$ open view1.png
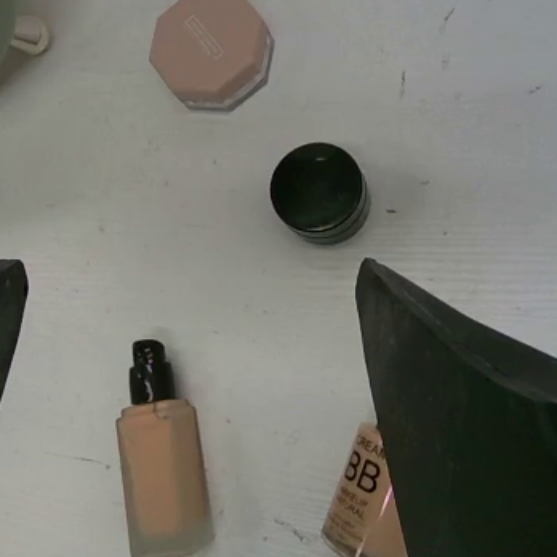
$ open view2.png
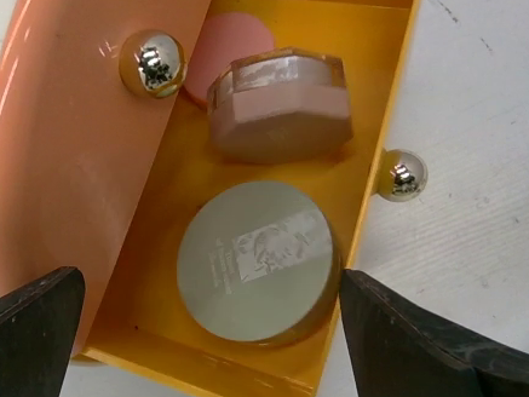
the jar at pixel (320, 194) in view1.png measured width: 2 inches.
